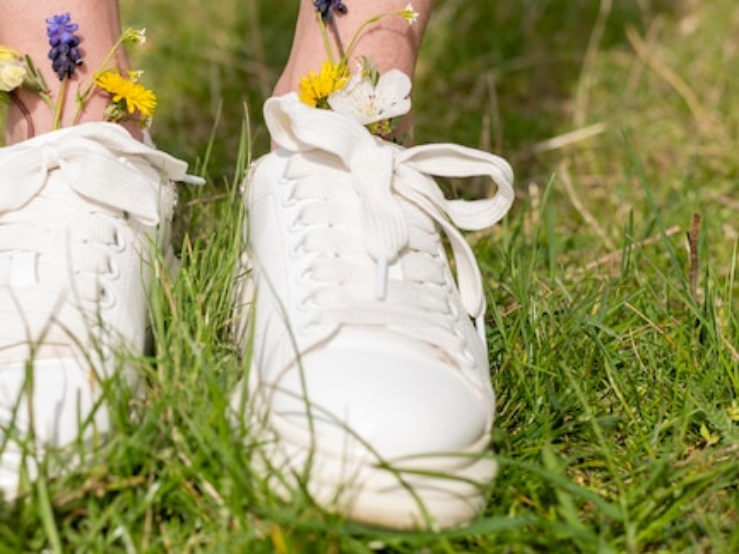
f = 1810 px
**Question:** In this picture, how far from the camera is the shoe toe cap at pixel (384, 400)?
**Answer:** 74.1 centimetres

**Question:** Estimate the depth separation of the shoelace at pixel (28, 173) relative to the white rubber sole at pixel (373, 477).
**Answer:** 12.6 centimetres

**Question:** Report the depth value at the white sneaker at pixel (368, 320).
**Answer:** 77.8 centimetres

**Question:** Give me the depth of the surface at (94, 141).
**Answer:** 85.7 centimetres

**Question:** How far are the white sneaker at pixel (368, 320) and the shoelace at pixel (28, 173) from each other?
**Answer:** 18.3 centimetres

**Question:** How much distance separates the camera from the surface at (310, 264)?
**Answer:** 81.4 centimetres

